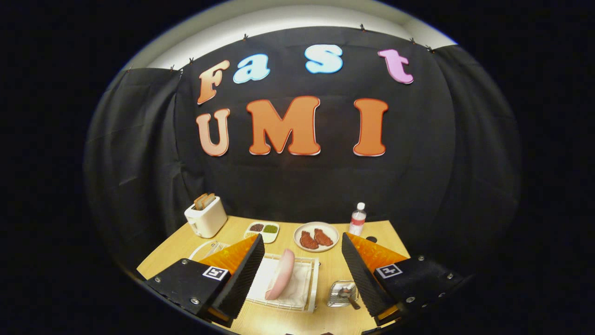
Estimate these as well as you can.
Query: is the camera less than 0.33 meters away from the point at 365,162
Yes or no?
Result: no
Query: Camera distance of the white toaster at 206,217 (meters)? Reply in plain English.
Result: The white toaster at 206,217 lies at roughly 0.525 meters from the camera.
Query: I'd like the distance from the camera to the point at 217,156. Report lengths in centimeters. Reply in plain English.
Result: The depth of the point at 217,156 is 77.6 centimeters.
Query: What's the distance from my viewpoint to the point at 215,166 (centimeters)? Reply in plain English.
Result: Measured from the camera, the point at 215,166 is 80.2 centimeters away.
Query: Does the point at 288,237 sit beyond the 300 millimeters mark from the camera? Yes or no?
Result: yes
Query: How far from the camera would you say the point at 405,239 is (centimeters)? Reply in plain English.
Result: The point at 405,239 appears at a camera distance of 70.4 centimeters.
